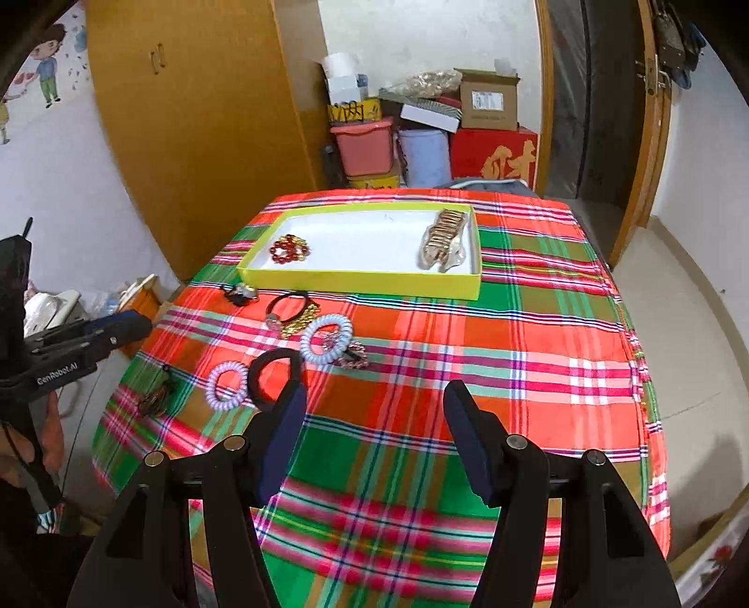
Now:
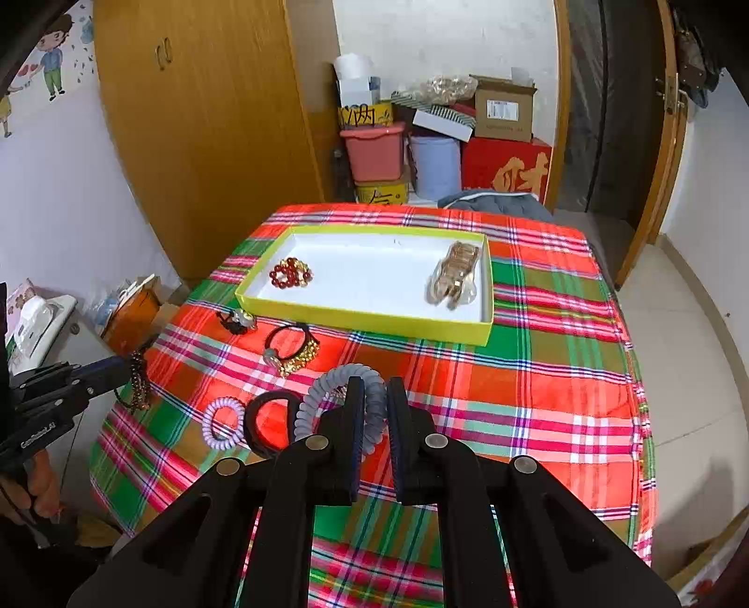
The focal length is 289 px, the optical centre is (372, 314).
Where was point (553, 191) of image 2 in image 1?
[542, 178]
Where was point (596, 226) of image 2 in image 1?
[587, 211]
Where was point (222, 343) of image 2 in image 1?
[225, 315]
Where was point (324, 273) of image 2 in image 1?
[321, 249]
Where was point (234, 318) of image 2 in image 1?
[237, 291]
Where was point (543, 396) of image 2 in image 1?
[537, 342]
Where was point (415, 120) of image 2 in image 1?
[403, 114]
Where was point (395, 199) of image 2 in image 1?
[386, 189]
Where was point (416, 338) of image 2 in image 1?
[411, 296]
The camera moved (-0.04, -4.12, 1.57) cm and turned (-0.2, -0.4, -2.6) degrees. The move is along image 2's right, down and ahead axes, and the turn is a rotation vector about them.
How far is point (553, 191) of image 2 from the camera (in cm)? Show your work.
Match in image 1: (542, 178)
Lens distortion: too large to triangulate
Estimated depth ≈ 108.5 cm
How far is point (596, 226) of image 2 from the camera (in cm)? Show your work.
Match in image 1: (587, 211)
Lens distortion: too large to triangulate
Estimated depth ≈ 128.8 cm
